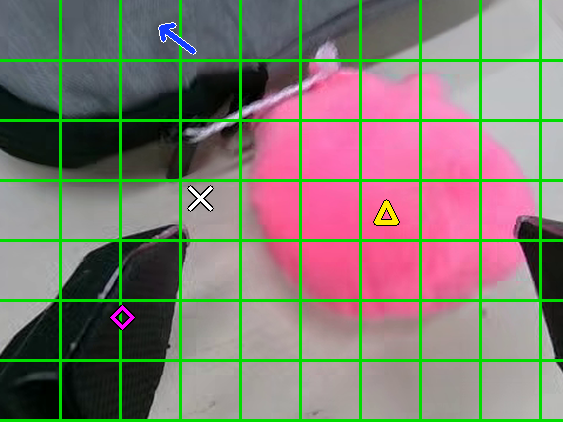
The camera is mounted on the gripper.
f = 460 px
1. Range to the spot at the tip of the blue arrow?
It's 14 cm away.
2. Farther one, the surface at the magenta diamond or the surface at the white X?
The farther one is the surface at the white X.
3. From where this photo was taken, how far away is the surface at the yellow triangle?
13 cm, roughly.
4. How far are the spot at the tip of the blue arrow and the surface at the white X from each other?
approx 5 cm
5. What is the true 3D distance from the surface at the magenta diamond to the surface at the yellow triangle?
Around 8 cm.
